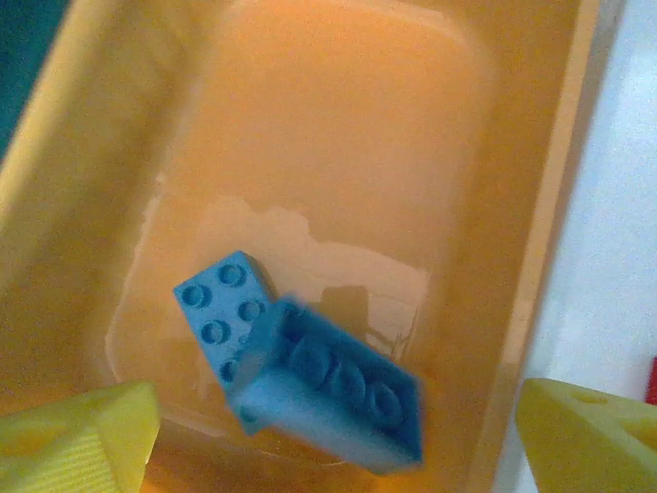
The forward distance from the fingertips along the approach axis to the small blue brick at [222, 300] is 61 millimetres.
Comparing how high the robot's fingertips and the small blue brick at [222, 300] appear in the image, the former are lower.
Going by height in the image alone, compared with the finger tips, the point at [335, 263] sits higher.
